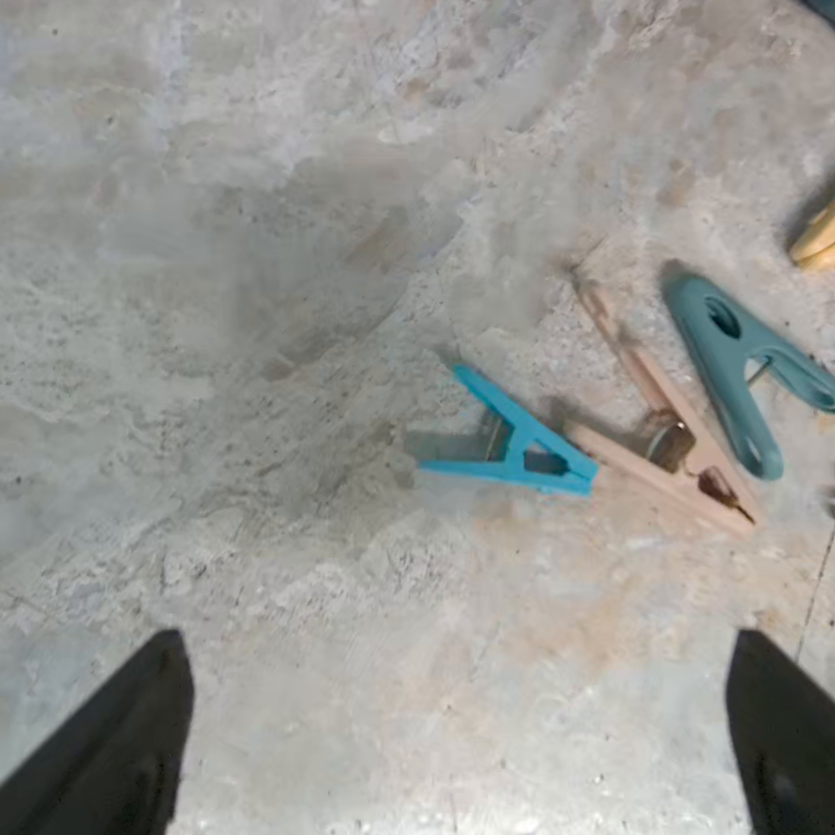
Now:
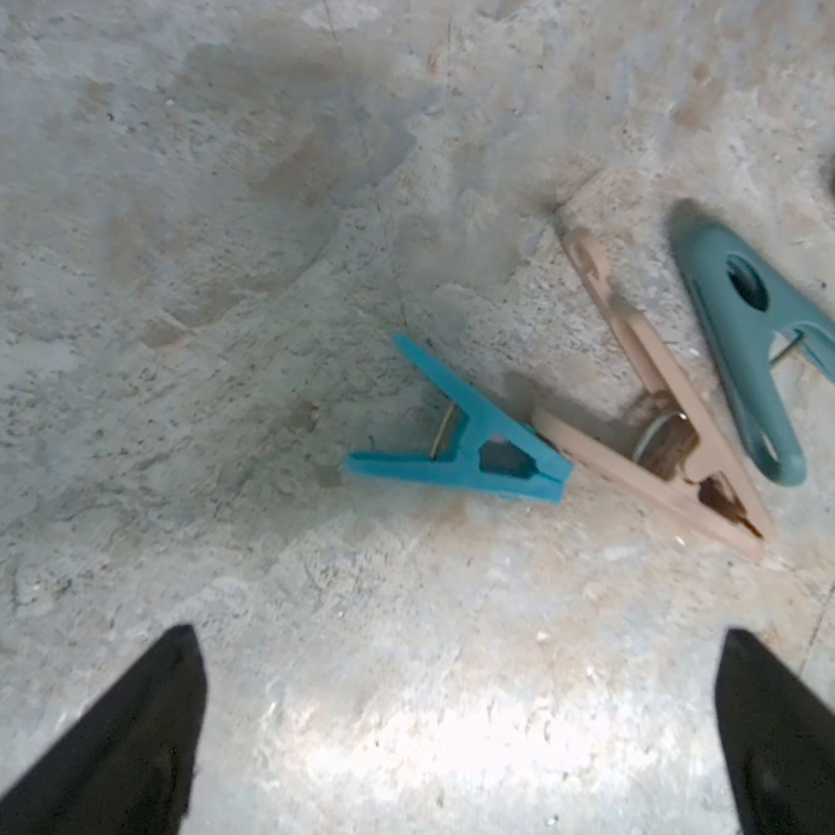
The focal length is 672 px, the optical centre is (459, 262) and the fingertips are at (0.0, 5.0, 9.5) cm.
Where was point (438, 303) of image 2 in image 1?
[485, 343]
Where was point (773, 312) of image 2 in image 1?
[745, 339]
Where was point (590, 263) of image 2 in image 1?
[600, 308]
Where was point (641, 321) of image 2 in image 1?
[645, 351]
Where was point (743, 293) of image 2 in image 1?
[721, 326]
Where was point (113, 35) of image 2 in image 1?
[242, 153]
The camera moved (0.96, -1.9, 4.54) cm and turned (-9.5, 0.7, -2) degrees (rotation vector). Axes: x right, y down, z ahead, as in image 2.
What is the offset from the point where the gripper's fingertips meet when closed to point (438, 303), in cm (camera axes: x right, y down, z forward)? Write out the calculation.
In image 1: (485, 343)
Lens distortion: small
Corrected for the turn = (485, 343) rotated by (9.5, -0.7, 2) degrees = (476, 232)
Disparity in y = 232 - 303 = -71 px
Pixels from centre = 232 - 262 = -30 px
Depth = (focal length · move down - pixels from centre · move ahead) / disparity = (672 · (-1.9) - (-30) · 4.54) / (-71) = (-1276.8 - (-136.2)) / (-71) = -1140.6 / (-71) = 16.1 cm
Right of the camera = (x - centre x) · depth / focal length = (438 - 459) · 16.1 / 672 = -0.5 cm
Down from the camera = (y - centre y) · depth / focal length = (303 - 262) · 16.1 / 672 = 1.0 cm
From the fingertips = (right, down, depth) - fingertips = (-0.5, 1.0, 16.1) - (0.0, 5.0, 9.5) = (-0.5, -4.0, 6.6) cm
Between the fingers? no
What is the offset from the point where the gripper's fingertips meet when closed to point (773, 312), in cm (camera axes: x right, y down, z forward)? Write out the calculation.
In image 1: (745, 339)
Lens distortion: small
Corrected for the turn = (745, 339) rotated by (9.5, -0.7, 2) degrees = (733, 237)
Disparity in y = 237 - 312 = -75 px
Pixels from centre = 237 - 262 = -25 px
Depth = (focal length · move down - pixels from centre · move ahead) / disparity = (672 · (-1.9) - (-25) · 4.54) / (-75) = (-1276.8 - (-113.5)) / (-75) = -1163.3 / (-75) = 15.5 cm
Right of the camera = (x - centre x) · depth / focal length = (773 - 459) · 15.5 / 672 = 7.2 cm
Down from the camera = (y - centre y) · depth / focal length = (312 - 262) · 15.5 / 672 = 1.2 cm
From the fingertips = (right, down, depth) - fingertips = (7.2, 1.2, 15.5) - (0.0, 5.0, 9.5) = (7.2, -3.8, 6.0) cm
Between the fingers? no
